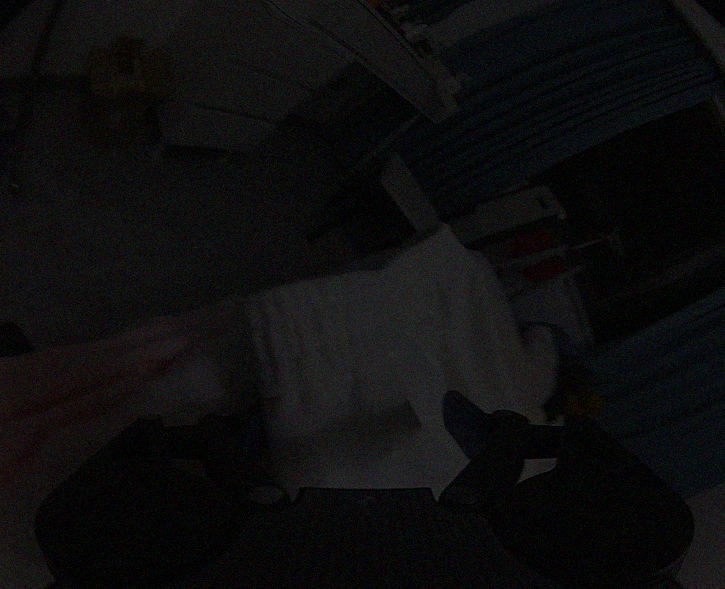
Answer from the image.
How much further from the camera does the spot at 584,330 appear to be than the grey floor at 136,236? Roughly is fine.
Roughly 80 cm

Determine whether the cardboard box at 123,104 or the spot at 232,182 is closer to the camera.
The cardboard box at 123,104

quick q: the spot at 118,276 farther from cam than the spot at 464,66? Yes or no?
No

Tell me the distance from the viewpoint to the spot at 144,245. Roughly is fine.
Roughly 83 cm

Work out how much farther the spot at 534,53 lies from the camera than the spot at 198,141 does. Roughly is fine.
Roughly 40 cm

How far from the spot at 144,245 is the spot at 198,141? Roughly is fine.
Roughly 39 cm

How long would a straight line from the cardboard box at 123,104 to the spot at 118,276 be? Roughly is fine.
Roughly 51 cm

